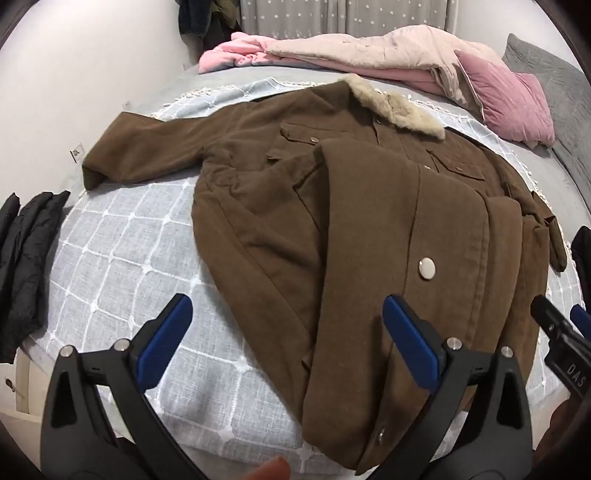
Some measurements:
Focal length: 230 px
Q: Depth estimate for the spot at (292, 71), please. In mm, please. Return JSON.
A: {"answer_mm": 666}
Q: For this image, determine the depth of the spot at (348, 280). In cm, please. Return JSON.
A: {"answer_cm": 14.6}
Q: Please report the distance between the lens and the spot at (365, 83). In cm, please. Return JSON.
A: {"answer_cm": 32.6}
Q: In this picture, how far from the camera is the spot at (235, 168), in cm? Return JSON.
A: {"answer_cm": 28.5}
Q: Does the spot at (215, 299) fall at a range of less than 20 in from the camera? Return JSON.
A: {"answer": true}
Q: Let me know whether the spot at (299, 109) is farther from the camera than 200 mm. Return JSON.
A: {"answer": true}
